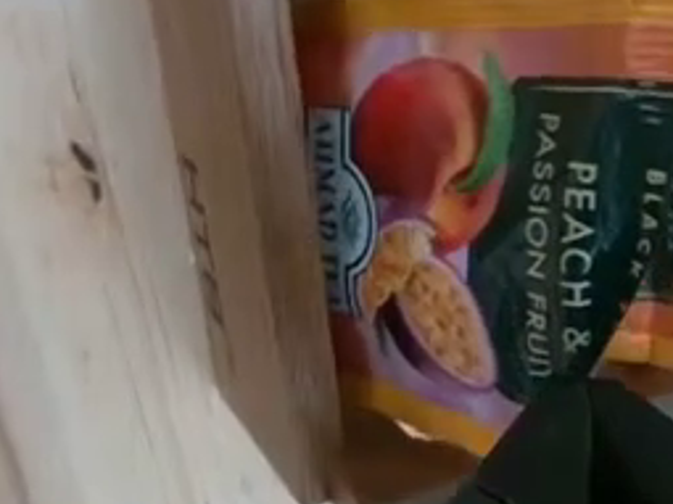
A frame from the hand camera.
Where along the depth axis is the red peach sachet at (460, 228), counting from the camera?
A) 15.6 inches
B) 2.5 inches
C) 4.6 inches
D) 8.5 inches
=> C
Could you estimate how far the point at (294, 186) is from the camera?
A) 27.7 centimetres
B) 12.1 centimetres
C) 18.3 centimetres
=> B
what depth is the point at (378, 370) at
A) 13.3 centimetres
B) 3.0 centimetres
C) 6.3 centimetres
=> A
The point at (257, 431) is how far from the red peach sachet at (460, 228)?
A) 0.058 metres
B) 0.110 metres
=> A
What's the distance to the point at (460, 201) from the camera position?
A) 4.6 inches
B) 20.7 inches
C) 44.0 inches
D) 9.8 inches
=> A
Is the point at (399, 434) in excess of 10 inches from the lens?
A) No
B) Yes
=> A
